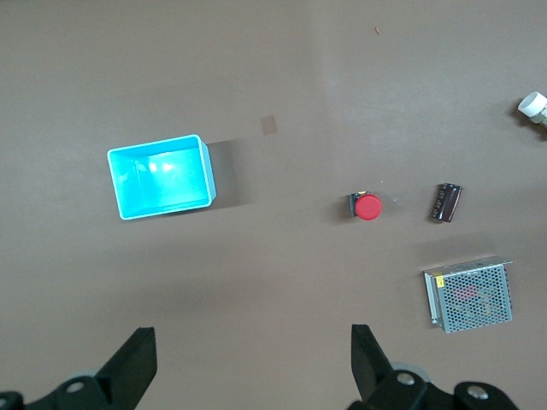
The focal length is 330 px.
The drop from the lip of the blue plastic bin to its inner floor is 2.7 in.
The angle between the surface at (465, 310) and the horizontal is 1°.
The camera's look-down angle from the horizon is 84°.
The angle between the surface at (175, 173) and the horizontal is 1°.
